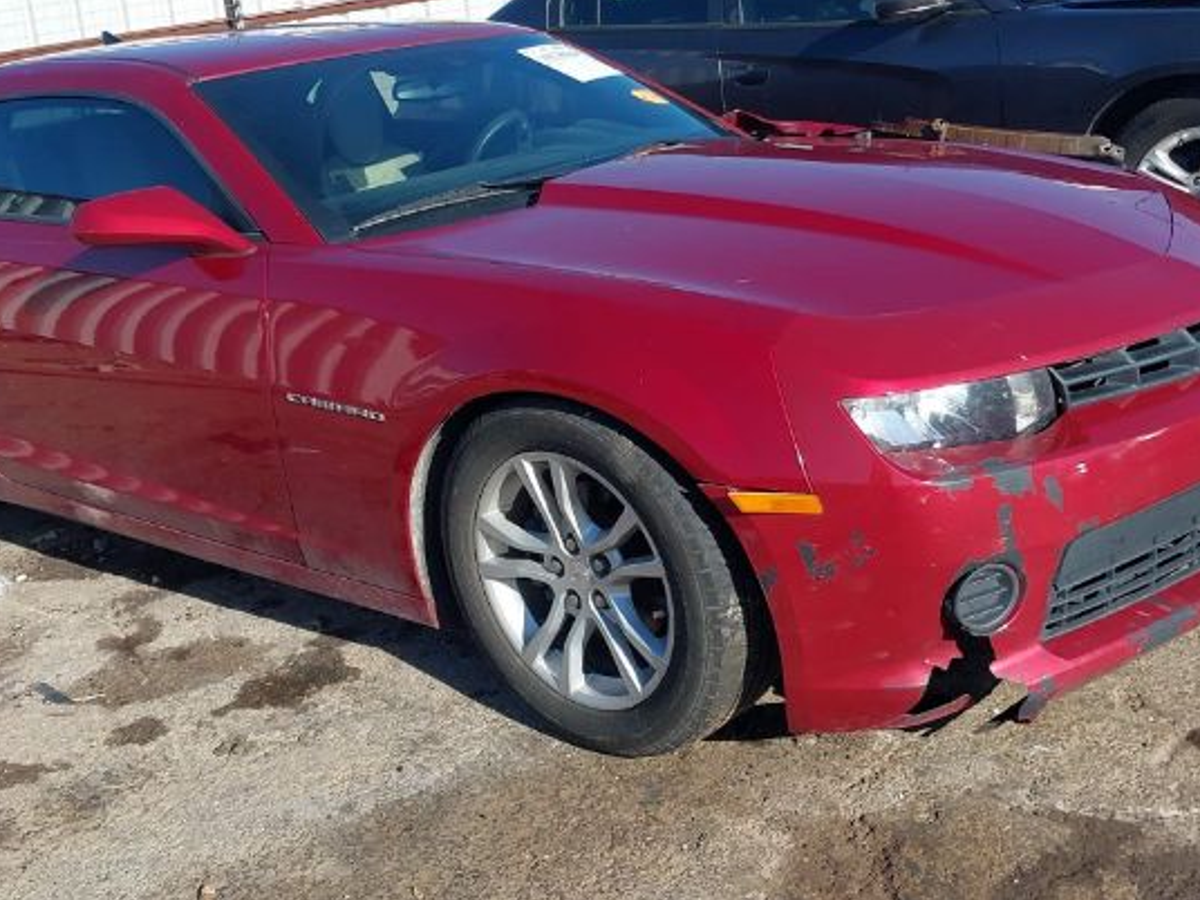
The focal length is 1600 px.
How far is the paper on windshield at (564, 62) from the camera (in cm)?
455.5
